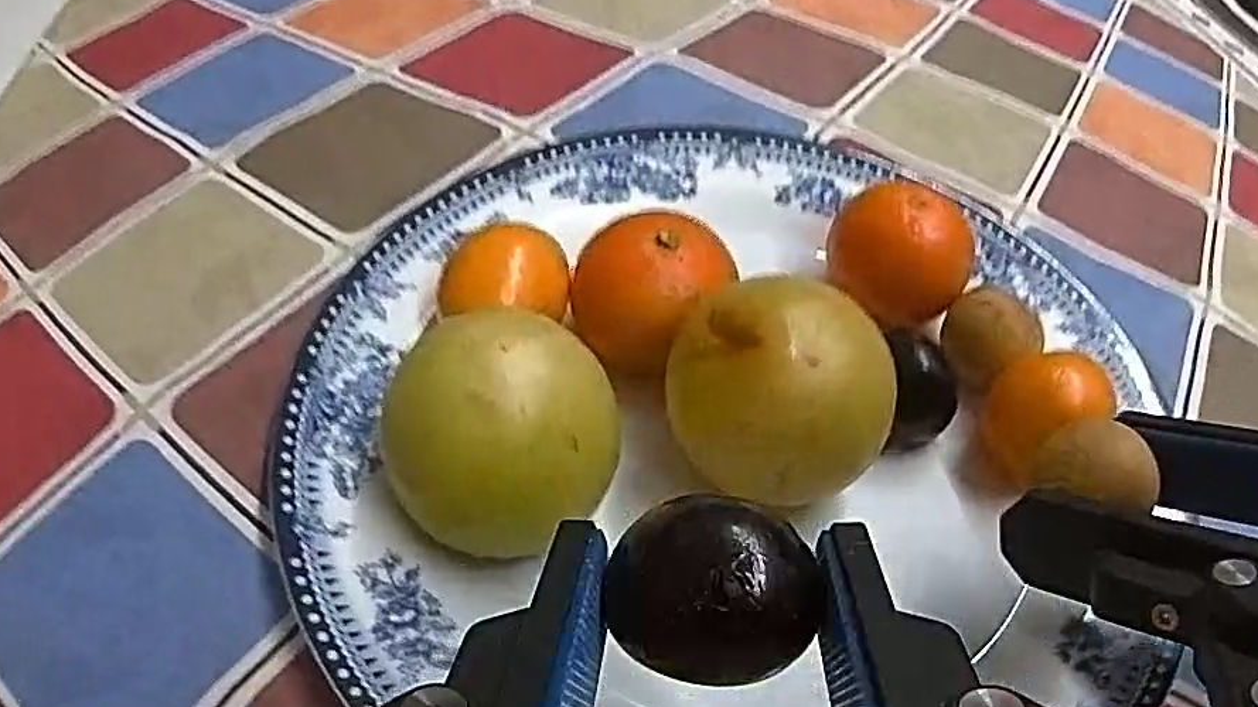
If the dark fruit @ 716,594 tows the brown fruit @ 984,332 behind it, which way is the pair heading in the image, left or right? left
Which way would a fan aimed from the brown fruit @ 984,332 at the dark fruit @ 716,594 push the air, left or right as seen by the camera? left
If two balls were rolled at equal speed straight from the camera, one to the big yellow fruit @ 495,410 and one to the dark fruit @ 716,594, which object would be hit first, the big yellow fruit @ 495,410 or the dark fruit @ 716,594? the dark fruit
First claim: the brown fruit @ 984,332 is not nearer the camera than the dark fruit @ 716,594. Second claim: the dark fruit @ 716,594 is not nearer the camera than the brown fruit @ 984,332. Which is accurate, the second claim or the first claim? the first claim
